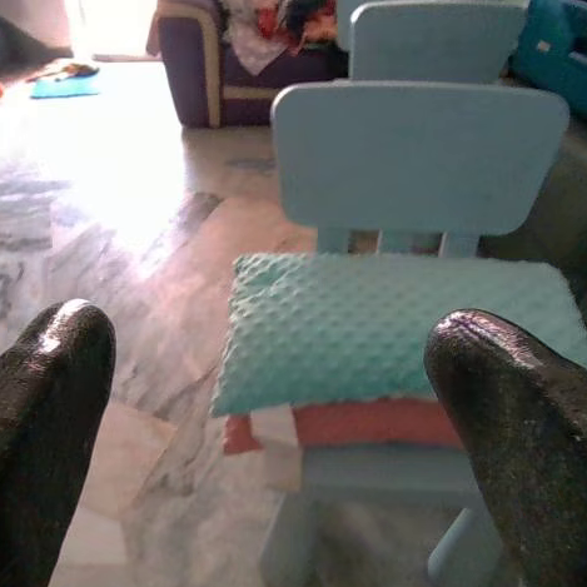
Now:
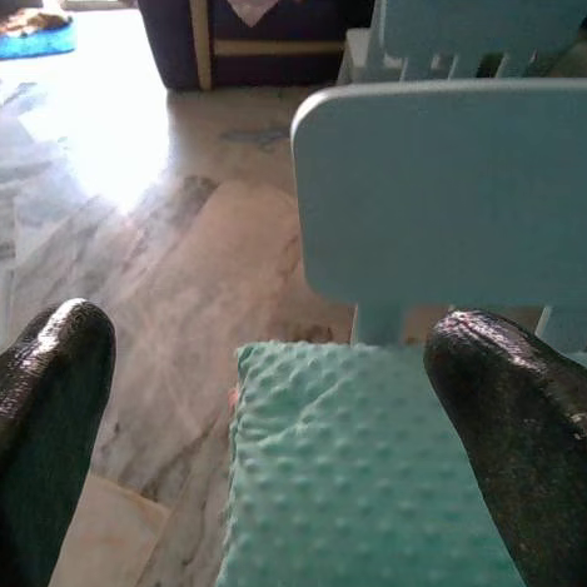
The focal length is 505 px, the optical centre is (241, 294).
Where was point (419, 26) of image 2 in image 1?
[379, 69]
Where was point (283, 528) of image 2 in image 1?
[259, 335]
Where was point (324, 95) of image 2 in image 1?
[295, 87]
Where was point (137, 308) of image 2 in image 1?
[152, 287]
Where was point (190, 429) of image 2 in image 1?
[194, 373]
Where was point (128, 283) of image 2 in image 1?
[145, 269]
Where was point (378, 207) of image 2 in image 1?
[326, 157]
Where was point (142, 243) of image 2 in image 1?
[157, 241]
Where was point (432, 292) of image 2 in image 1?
[364, 220]
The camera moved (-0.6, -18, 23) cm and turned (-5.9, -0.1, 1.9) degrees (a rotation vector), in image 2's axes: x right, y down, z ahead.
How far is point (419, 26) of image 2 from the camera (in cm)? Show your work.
Match in image 1: (379, 69)
Lens distortion: small
Without the rotation = (379, 69) rotated by (5.9, 0.1, -1.9) degrees = (379, -2)
Parallax in x = 379 - 419 = -40 px
Pixels from centre = 379 - 241 = 138 px
Depth = (focal length × move right - pixels from centre × move ahead) / parallax = (505 × (-0.6) - 138 × 23) / (-40) = (-303 - 3174) / (-40) = -3477 / (-40) = 86.9 cm
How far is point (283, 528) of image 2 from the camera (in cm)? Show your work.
Match in image 1: (259, 335)
Lens distortion: small
Without the rotation = (259, 335) rotated by (5.9, 0.1, -1.9) degrees = (260, 282)
Parallax in y = 282 - 528 = -246 px
Pixels from centre = 282 - 294 = -12 px
Depth = (focal length × move down - pixels from centre × move ahead) / parallax = (505 × (-18) - (-12) × 23) / (-246) = (-9090 - (-276)) / (-246) = -8814 / (-246) = 35.8 cm
